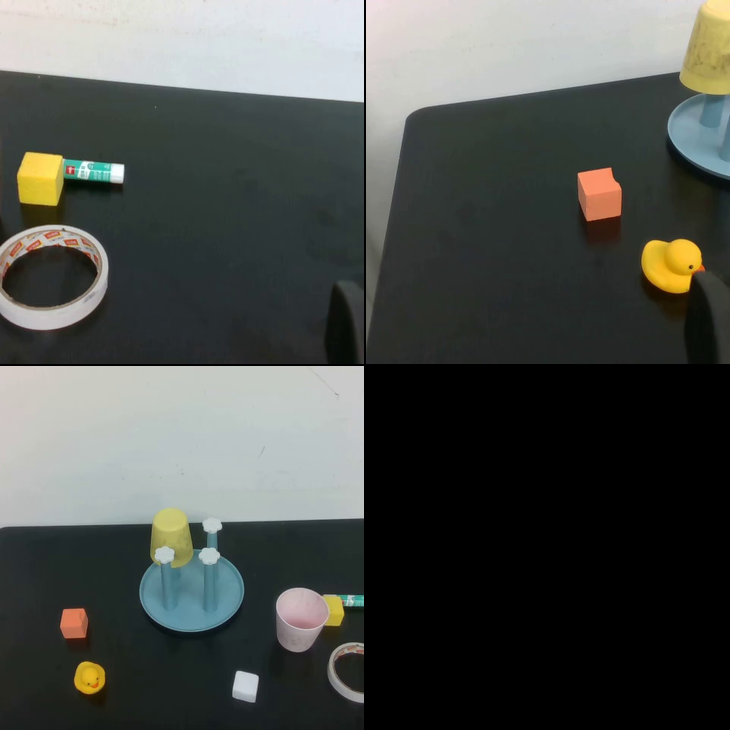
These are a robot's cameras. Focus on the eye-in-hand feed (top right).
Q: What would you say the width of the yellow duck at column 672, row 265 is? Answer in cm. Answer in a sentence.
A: A grasp on the yellow duck at column 672, row 265 requires a jaw opening of about 5.0 cm.
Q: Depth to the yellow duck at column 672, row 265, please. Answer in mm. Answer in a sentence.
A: The distance from the camera to the yellow duck at column 672, row 265 is 382 mm.
